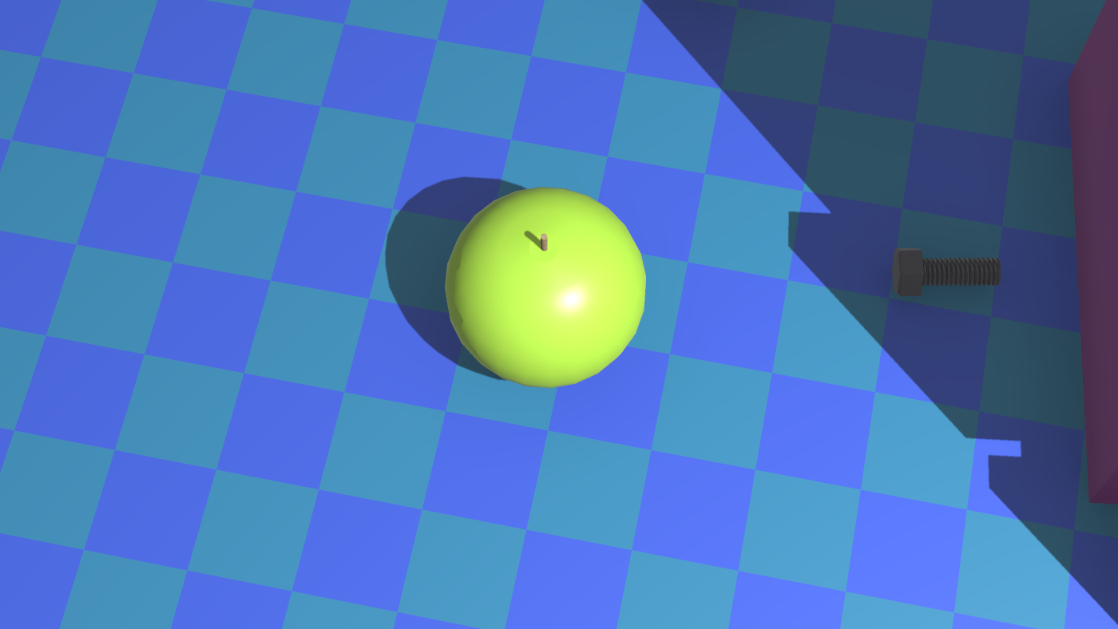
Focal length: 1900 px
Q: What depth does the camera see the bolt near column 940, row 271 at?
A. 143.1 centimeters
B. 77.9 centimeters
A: B. 77.9 centimeters
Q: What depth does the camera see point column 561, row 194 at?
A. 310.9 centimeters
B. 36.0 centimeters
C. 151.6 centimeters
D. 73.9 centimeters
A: D. 73.9 centimeters
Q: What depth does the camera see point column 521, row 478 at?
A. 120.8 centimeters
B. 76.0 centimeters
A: B. 76.0 centimeters
